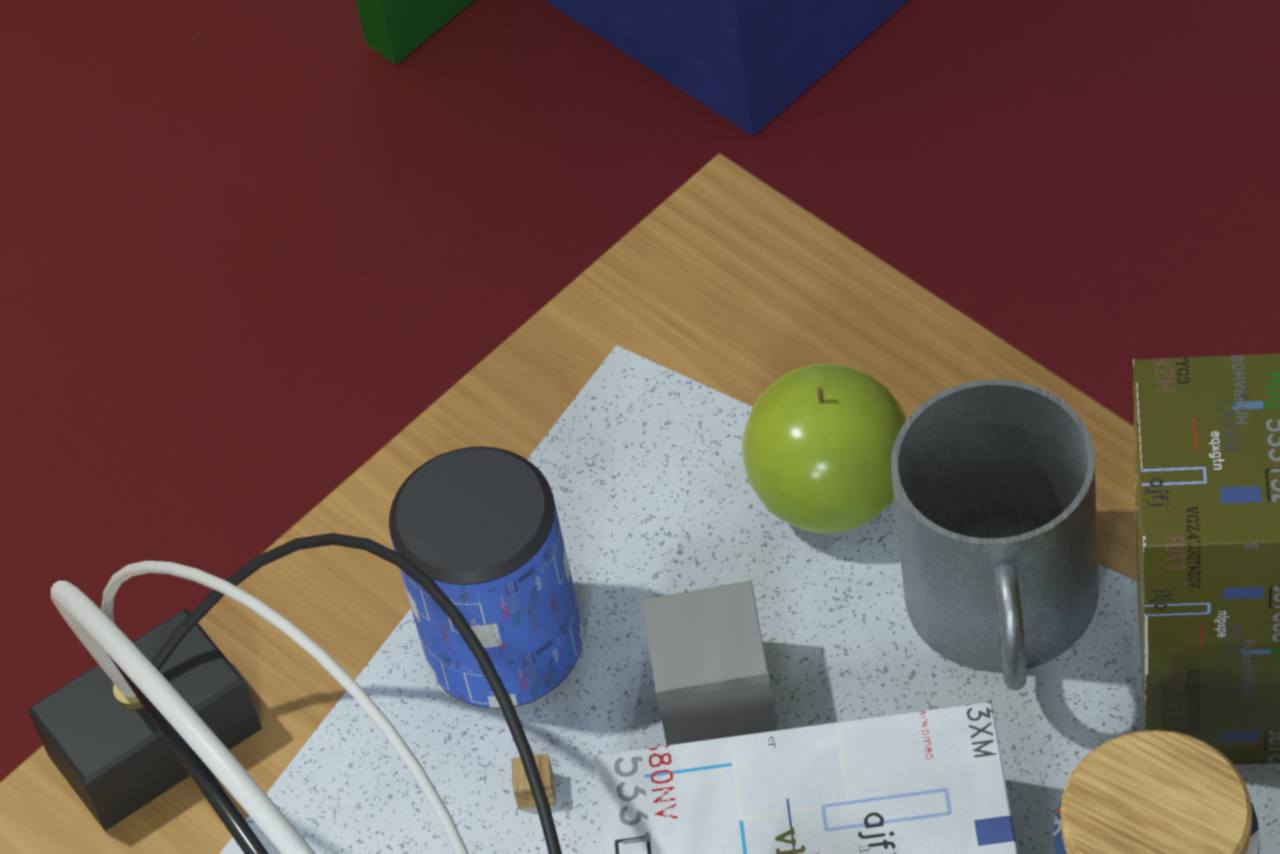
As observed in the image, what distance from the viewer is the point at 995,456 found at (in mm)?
1768

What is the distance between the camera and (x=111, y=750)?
1732 mm

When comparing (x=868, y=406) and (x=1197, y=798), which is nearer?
(x=1197, y=798)

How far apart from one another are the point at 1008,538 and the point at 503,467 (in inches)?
8.89

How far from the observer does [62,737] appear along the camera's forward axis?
1.74 meters

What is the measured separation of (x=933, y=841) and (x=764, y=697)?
0.13 m

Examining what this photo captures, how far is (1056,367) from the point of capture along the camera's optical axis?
2.73 m

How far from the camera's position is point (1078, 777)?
157.4 centimetres

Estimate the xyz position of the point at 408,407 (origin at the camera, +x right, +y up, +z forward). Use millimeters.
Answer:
(-166, 14, 2773)

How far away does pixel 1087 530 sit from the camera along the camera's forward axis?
1.71 meters

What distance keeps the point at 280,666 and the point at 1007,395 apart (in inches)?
14.23

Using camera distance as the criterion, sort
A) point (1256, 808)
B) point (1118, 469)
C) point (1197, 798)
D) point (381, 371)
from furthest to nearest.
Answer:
point (381, 371)
point (1118, 469)
point (1256, 808)
point (1197, 798)

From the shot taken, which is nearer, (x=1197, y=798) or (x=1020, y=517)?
(x=1197, y=798)

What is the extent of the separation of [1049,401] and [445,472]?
0.884ft

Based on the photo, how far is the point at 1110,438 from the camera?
5.991 feet

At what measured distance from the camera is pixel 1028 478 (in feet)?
5.83

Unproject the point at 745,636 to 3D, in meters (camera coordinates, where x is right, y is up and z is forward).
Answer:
(0.047, -0.093, 1.722)

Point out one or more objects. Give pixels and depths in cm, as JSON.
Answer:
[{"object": "cube", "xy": [709, 663], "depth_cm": 171.6}, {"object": "can", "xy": [489, 572], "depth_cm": 168.7}]
